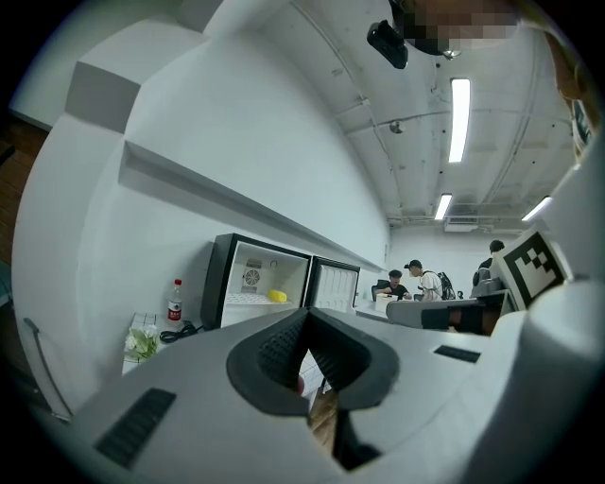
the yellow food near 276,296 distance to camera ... 0.64 meters
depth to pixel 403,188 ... 2.80 meters
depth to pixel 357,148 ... 1.98 meters
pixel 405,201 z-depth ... 3.21 meters
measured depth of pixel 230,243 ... 0.46 meters
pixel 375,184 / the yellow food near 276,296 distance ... 3.06 meters
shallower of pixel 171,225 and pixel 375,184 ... pixel 171,225
